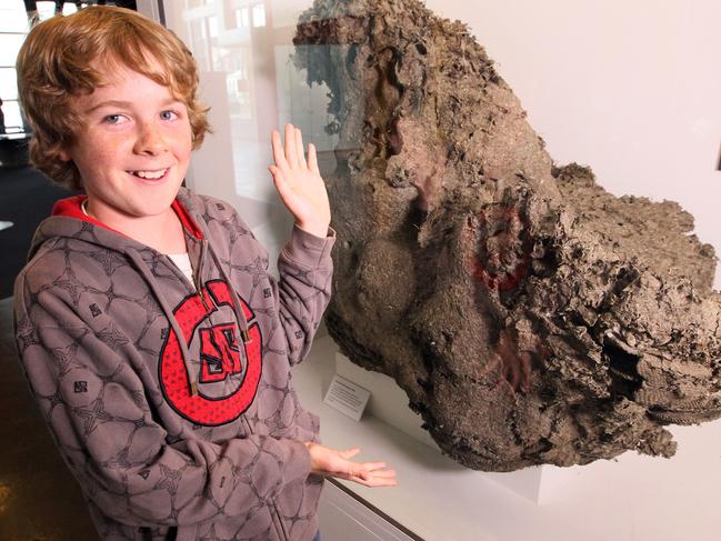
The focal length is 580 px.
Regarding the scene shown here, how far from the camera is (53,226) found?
0.75 m

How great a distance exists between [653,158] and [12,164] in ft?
5.37

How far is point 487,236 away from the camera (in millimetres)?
1015

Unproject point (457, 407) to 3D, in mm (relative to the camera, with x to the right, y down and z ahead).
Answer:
(195, 276, 1170)

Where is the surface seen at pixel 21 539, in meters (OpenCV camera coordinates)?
(-1.00, 0.79, 1.70)

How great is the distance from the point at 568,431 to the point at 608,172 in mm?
624

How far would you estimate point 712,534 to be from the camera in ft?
3.79

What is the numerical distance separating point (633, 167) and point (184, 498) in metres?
1.14

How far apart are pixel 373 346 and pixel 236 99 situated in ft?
2.67

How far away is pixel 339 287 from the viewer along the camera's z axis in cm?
148

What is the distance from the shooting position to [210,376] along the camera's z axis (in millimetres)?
816

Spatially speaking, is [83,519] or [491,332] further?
[83,519]

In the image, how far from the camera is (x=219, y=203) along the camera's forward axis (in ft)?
3.10

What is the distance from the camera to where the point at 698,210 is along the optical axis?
49.3 inches

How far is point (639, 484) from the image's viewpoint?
132 cm

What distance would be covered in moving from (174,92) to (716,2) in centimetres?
102

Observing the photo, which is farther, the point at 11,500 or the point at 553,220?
the point at 11,500

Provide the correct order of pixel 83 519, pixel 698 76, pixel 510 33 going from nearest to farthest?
pixel 698 76 → pixel 510 33 → pixel 83 519

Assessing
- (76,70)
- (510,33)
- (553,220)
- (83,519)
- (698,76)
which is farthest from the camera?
(83,519)

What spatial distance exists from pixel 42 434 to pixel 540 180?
1862mm

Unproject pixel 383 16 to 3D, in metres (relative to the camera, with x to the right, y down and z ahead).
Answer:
(0.05, -0.57, 1.30)

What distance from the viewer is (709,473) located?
1.32 m

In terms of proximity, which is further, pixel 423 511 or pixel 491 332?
pixel 423 511
